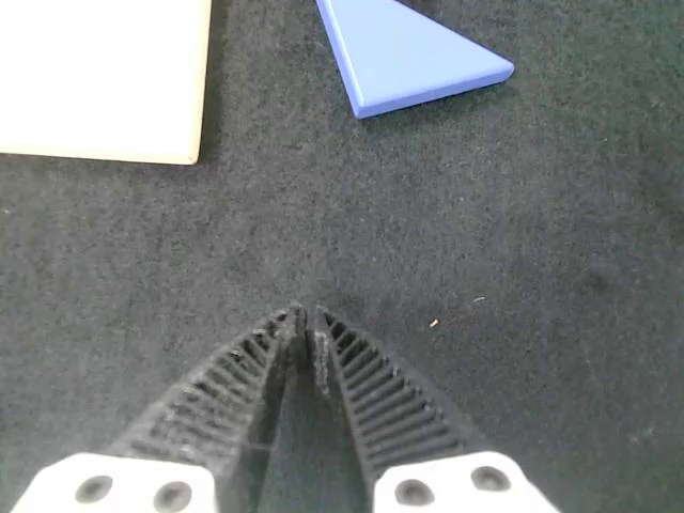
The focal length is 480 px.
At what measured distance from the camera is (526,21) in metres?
0.152

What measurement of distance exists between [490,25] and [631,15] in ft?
0.150

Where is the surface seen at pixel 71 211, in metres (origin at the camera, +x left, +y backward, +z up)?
(0.079, -0.145, 0.011)

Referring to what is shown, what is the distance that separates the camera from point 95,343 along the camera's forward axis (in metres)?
0.141

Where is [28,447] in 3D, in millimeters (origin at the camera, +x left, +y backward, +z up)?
(88, -138, -57)

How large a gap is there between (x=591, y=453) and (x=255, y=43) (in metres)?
0.158

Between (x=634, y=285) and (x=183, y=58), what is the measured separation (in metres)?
0.150

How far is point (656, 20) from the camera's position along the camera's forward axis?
6.02 inches

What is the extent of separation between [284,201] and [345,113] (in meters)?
0.033

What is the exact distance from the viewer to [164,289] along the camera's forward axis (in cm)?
14.3

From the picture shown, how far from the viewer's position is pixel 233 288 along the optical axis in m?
0.143

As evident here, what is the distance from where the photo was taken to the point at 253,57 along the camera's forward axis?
5.91 inches

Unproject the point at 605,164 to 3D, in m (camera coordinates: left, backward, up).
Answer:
(-0.082, -0.148, 0.026)

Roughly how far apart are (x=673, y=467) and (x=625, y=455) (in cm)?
1.5

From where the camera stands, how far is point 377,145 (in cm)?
14.8

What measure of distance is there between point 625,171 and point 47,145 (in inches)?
6.81

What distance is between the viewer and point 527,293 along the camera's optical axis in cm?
14.4

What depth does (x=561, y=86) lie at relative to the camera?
150mm
